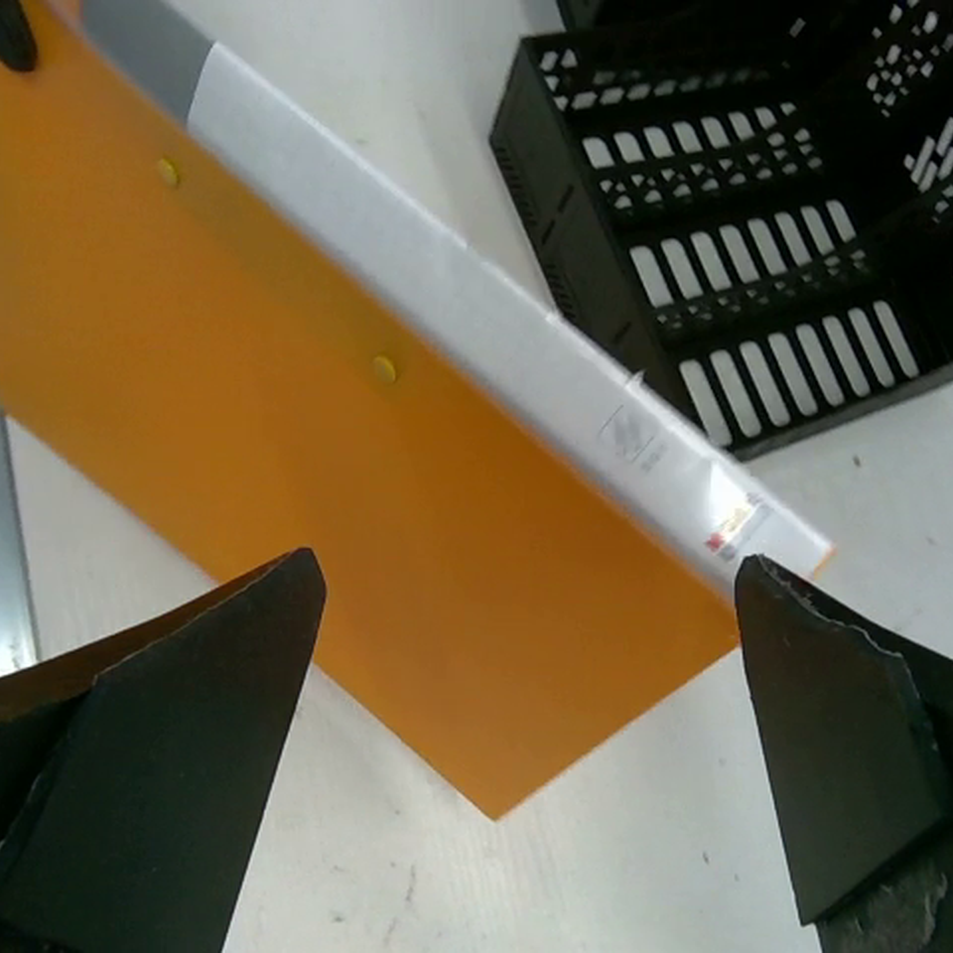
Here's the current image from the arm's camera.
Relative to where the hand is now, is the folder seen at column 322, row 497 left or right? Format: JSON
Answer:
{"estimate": "left"}
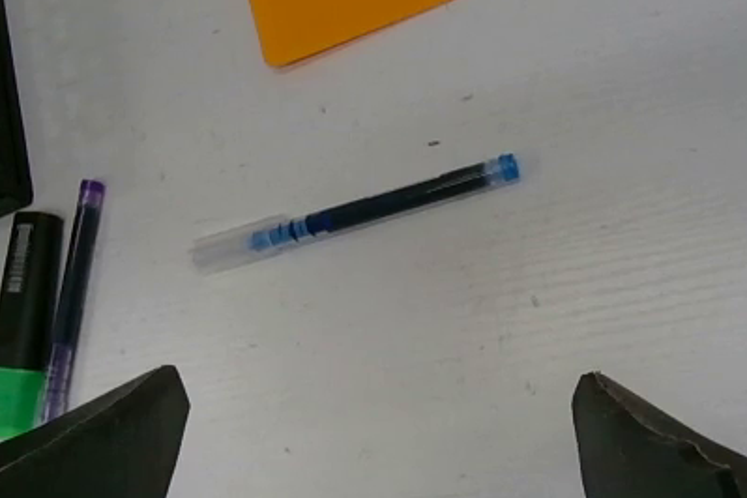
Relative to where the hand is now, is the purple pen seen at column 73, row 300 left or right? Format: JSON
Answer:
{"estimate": "left"}
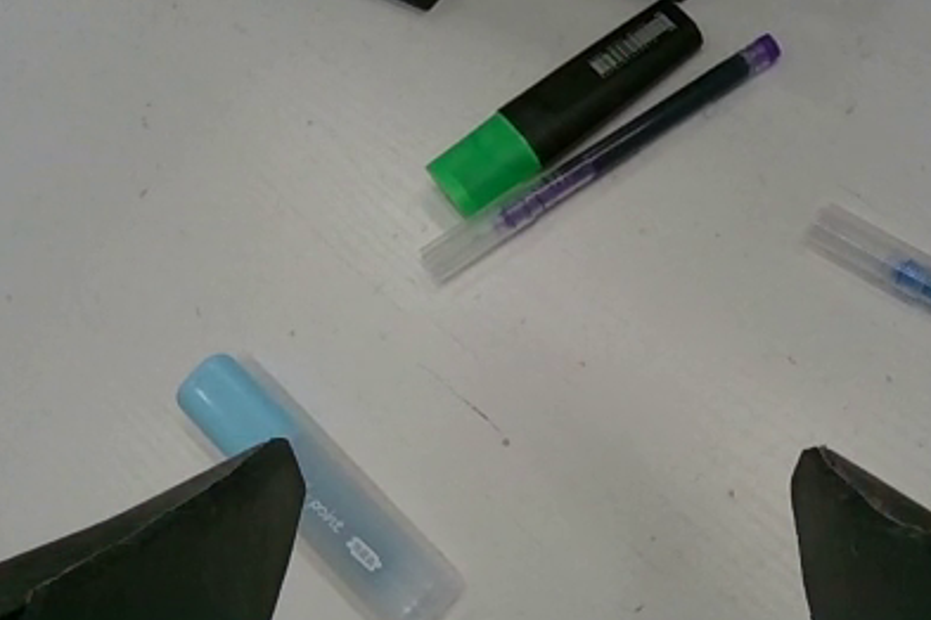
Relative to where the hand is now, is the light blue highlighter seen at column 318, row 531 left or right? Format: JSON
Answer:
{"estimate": "left"}
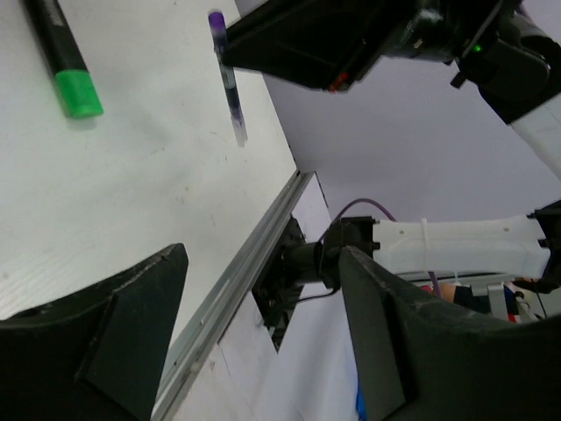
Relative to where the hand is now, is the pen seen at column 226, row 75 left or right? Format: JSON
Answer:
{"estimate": "left"}
